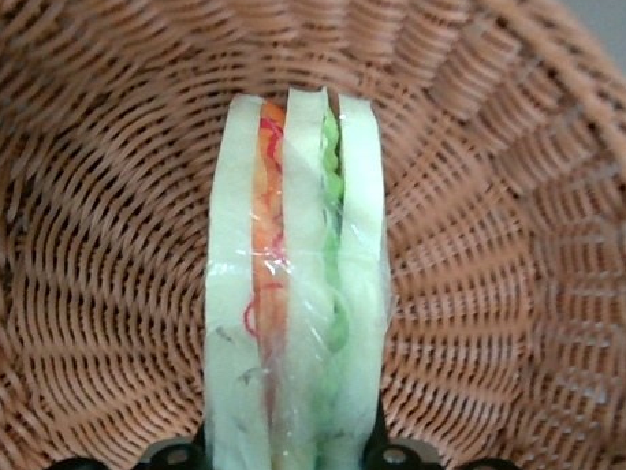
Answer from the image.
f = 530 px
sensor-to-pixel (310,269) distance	5.0 inches.
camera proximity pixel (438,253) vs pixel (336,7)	Pixel (336,7).
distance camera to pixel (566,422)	7.9 inches.
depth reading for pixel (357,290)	5.1 inches.
